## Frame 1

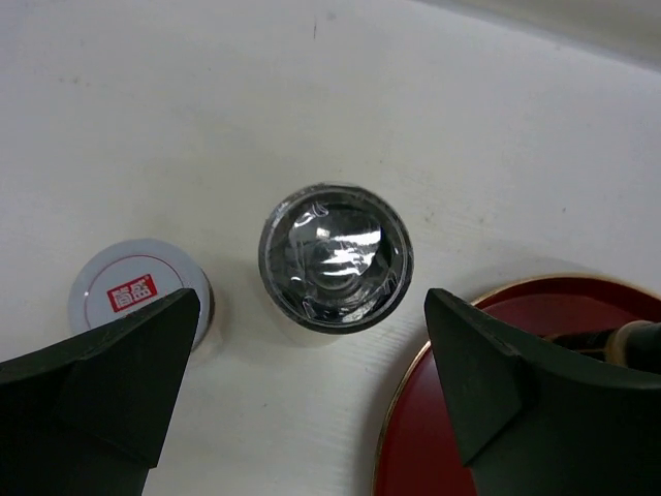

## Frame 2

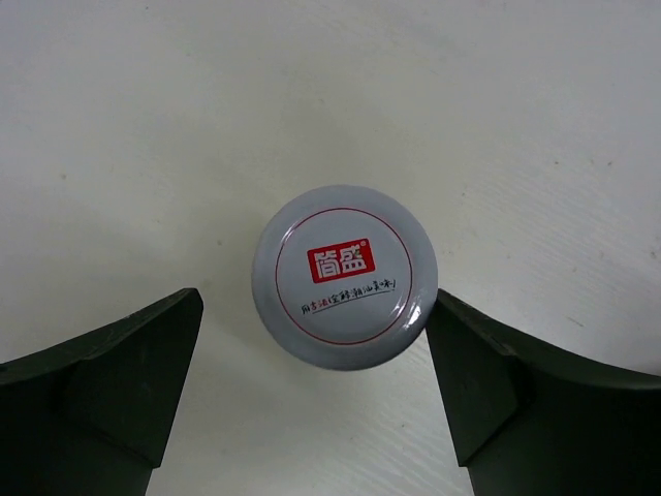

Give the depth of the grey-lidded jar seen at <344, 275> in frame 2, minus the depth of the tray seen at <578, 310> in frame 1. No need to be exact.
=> -7 inches
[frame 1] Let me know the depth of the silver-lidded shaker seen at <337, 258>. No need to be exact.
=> approximately 6 inches
